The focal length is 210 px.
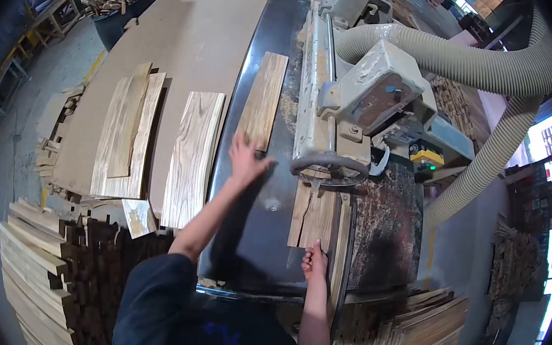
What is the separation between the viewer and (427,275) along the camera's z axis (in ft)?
5.219

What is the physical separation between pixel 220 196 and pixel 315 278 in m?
0.346

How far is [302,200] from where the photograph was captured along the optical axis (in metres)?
0.651

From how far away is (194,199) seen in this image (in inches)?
23.91

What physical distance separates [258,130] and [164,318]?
0.610 metres

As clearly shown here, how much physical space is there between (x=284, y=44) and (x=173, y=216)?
86.3 cm

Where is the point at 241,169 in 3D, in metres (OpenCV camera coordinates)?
(-0.094, -0.007, 0.560)

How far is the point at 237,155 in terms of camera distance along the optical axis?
0.590 m

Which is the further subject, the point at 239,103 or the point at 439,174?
the point at 439,174

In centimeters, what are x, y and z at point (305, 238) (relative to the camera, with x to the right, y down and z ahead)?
(9.4, 20.5, 61.9)

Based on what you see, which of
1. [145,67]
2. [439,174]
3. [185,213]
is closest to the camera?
[185,213]

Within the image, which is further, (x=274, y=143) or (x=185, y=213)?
(x=274, y=143)

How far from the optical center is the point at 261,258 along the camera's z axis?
0.593 m

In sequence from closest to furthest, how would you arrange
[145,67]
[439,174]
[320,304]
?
[320,304] < [145,67] < [439,174]

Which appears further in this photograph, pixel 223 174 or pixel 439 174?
pixel 439 174

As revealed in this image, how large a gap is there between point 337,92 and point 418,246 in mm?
741

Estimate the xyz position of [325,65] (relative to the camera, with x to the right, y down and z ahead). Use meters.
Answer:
(0.172, -0.374, 0.633)

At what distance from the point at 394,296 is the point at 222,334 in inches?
32.49

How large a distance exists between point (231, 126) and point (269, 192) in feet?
0.866

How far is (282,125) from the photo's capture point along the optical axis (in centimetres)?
72.3

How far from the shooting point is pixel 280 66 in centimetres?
78.3

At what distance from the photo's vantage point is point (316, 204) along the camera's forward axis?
2.141 ft

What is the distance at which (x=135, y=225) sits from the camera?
537 millimetres
